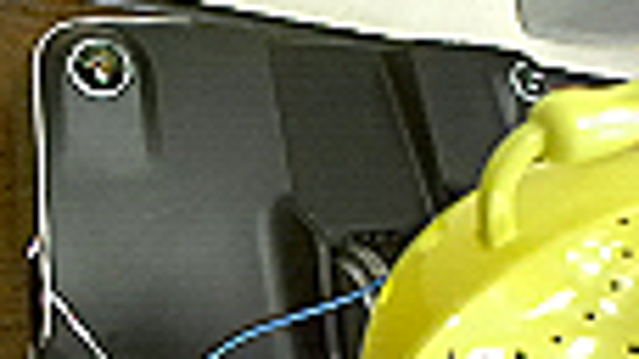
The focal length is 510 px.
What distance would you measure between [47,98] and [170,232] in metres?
0.160

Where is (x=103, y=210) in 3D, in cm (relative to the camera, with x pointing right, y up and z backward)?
(-18.8, -2.7, -42.8)

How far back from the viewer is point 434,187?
0.606 meters

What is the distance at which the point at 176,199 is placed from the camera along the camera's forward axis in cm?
45.5

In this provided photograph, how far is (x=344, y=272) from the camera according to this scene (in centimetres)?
42.9

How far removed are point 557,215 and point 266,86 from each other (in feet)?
1.390

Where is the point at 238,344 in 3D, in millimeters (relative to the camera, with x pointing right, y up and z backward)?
(-71, -143, -438)

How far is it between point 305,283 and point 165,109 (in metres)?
0.209

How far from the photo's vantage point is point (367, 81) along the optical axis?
0.642 metres

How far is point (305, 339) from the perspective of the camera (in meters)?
0.458

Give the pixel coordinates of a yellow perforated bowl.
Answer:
[574, 288]

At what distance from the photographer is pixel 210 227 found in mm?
461

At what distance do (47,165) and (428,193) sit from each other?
40.8 cm

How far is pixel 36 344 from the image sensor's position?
15.91 inches

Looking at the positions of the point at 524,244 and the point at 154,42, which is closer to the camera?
the point at 524,244

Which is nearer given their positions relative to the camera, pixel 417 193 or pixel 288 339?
pixel 288 339

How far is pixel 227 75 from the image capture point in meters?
0.509

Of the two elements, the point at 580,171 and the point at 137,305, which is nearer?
the point at 580,171
